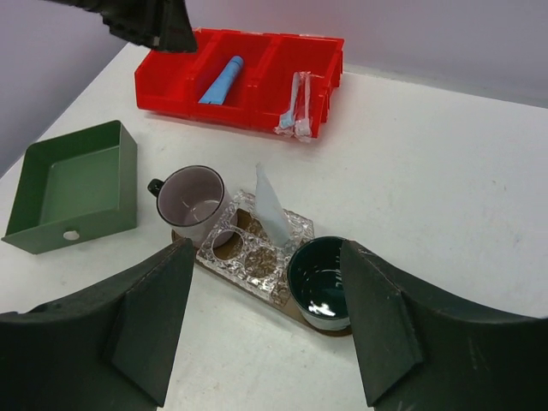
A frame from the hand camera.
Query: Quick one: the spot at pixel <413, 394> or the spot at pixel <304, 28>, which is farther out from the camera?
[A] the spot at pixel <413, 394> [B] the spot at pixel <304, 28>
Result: [B]
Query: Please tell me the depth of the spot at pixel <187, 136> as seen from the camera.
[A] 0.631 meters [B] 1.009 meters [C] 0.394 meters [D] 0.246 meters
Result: [A]
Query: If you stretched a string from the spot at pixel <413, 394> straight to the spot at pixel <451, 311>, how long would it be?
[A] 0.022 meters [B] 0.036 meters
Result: [A]
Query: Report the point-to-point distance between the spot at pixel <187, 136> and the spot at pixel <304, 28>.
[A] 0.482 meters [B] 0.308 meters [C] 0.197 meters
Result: [B]
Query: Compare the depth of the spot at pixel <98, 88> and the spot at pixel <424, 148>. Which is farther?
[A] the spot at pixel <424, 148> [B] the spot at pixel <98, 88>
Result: [B]
